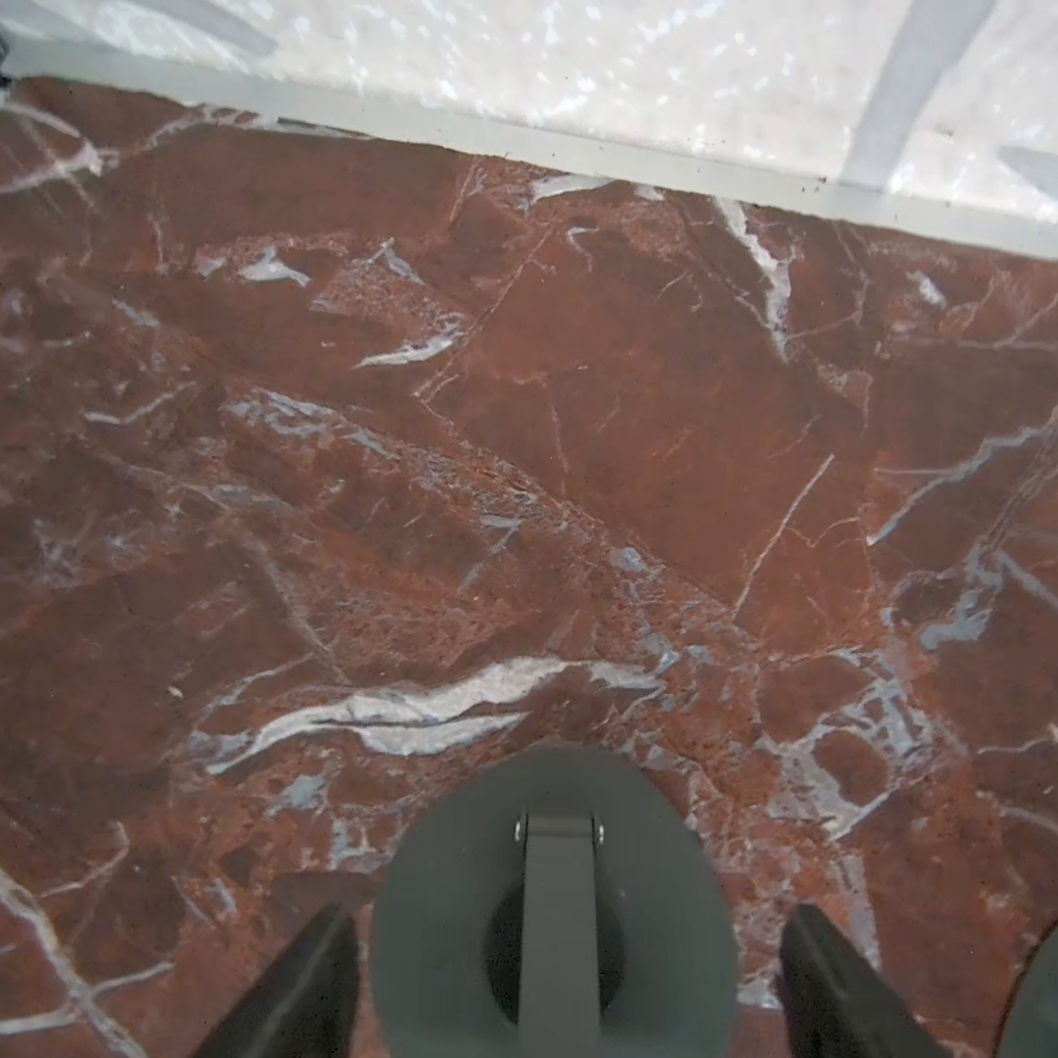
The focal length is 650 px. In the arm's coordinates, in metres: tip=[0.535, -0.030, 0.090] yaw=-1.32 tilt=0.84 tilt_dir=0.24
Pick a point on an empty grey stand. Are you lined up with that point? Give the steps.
Empty grey stand: pixel (450, 930)
Spot straight below the gripper: (567, 897)
Error right in the picture ~ -0.028 m
Error up in the picture ~ -0.006 m
Picture right, in the arm's axes = (cos(yaw), sin(yaw)) = (cos(-1.32), sin(-1.32)) = (0.248, -0.969)
Picture up, in the arm's axes = (-sin(yaw), cos(yaw)) = (0.969, 0.248)
Move = error right * picture right + error up * picture up = -0.028 * (0.248, -0.969) + (-0.006) * (0.969, 0.248) = (-0.013, 0.026) m
New position = tip + move = (0.535, -0.030) + (-0.013, 0.026) = (0.522, -0.004) m
Length of the move = sqrt((-0.013)**2 + 0.026**2) = 0.029 m
Lined up (within 0.02 m)? 0.029 >= 0.02, so no
